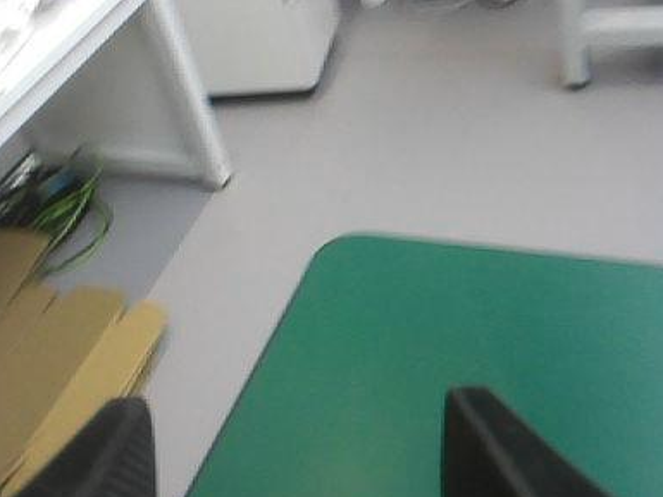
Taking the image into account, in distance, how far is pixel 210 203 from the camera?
1406mm

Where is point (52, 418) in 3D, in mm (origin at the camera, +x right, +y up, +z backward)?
(-354, -217, -1074)

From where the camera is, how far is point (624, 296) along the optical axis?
0.48 metres

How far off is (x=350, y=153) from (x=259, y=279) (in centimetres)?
30.1

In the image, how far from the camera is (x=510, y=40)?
1.59 meters

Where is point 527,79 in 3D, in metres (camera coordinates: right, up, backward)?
(0.336, 0.290, -1.477)

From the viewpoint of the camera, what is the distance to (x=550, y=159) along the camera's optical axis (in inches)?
51.31

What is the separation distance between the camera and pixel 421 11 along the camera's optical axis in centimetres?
175.0

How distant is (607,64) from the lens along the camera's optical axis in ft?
4.79

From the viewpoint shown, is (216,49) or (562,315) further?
(216,49)

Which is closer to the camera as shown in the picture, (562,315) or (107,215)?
(562,315)

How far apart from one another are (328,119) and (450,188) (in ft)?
1.04

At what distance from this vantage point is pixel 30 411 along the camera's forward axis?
1087mm

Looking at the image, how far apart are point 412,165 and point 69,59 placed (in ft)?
1.97

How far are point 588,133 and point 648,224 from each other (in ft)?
0.75

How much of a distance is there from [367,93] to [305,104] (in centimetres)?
11.5

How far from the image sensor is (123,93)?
1.35 metres

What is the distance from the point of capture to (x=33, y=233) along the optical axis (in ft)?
4.51

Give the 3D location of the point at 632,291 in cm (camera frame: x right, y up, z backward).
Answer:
(16.7, -2.4, -48.4)

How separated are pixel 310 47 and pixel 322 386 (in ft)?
3.63

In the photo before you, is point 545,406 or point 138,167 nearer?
point 545,406
